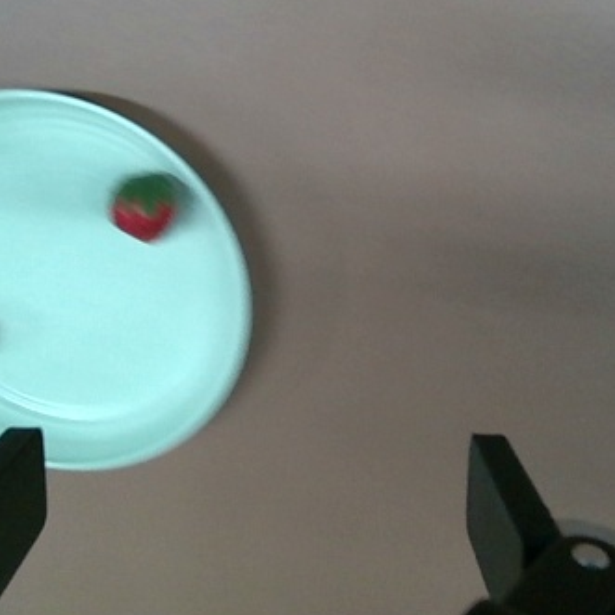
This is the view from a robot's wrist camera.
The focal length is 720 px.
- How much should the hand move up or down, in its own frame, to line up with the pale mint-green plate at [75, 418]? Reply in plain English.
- You'd move 7.3cm down.
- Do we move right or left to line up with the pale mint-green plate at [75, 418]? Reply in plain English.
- I'd say left.
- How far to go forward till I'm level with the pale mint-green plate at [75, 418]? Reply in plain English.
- Close to 21.7cm.
